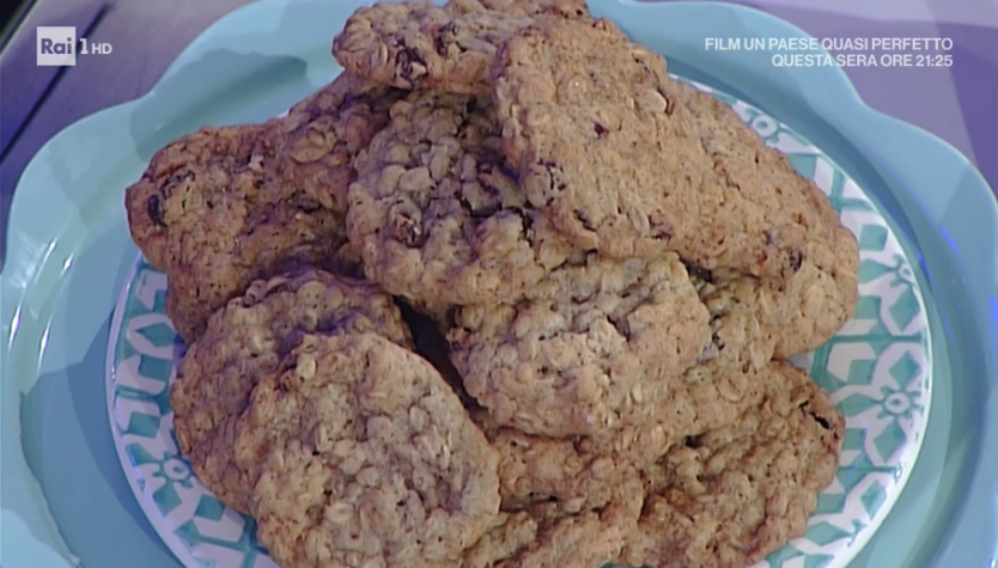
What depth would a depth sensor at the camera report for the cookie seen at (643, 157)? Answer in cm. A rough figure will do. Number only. 43
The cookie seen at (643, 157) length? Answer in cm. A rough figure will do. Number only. 10
